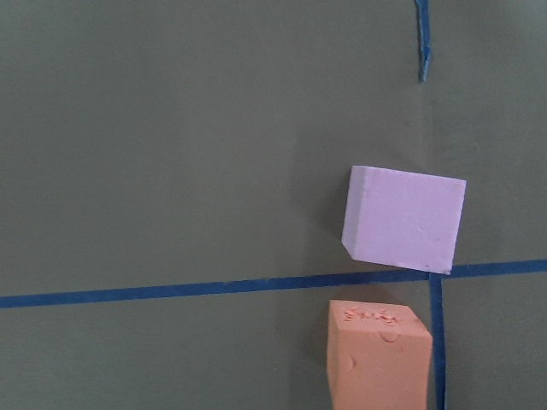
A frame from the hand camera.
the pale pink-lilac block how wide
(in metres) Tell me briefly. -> Maybe 0.073 m.
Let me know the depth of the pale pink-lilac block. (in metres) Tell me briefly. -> 0.251 m or so.
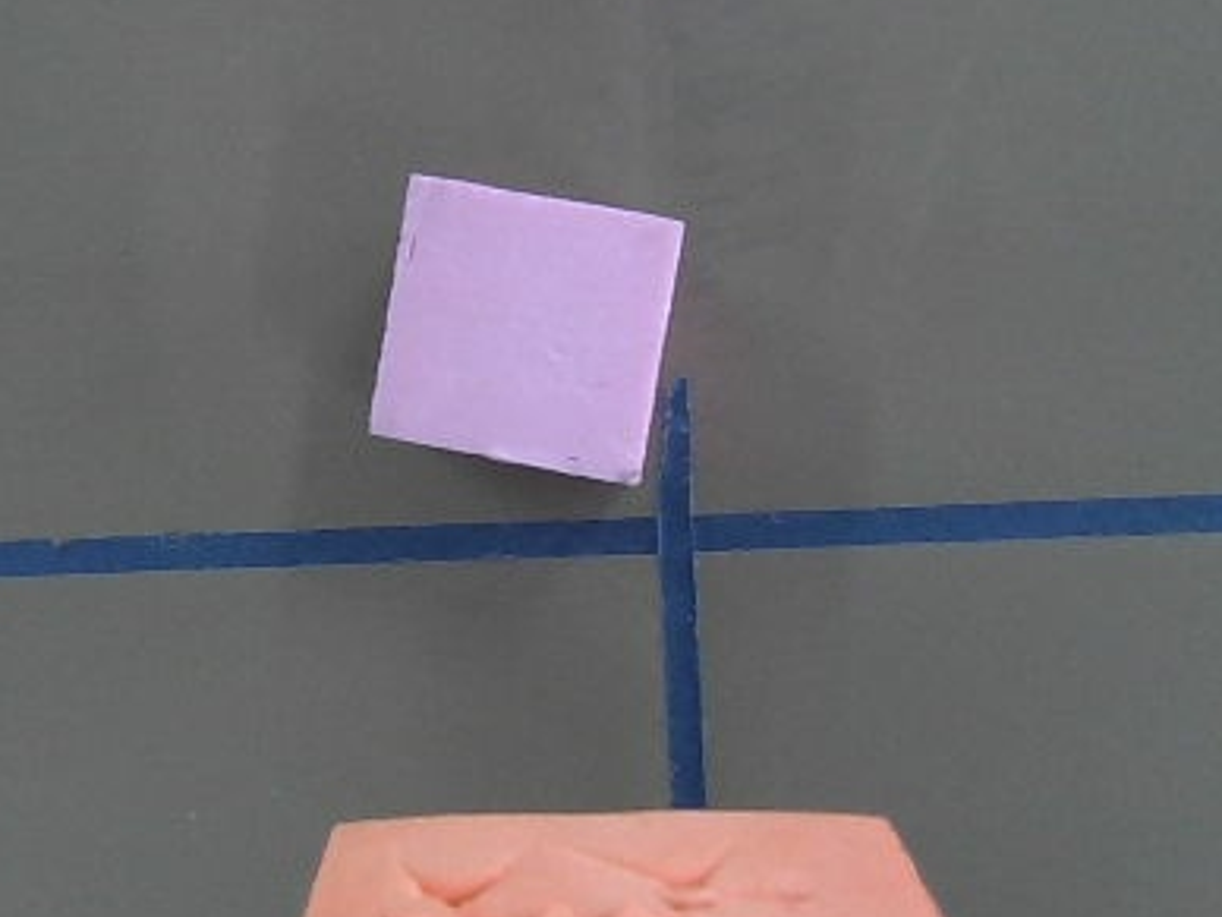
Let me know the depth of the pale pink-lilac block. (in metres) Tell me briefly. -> 0.329 m or so.
